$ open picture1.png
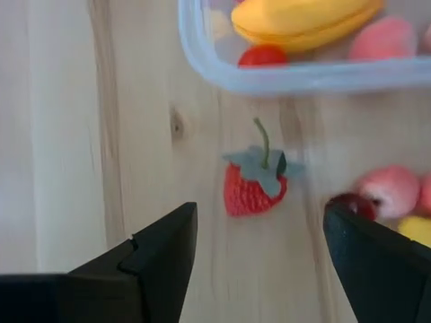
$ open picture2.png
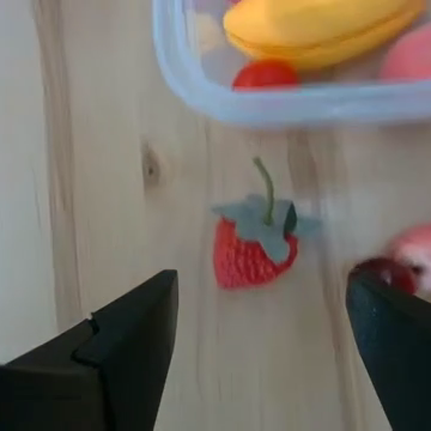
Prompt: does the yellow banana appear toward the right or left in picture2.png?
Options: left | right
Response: right

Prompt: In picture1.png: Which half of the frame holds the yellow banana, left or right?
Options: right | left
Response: right

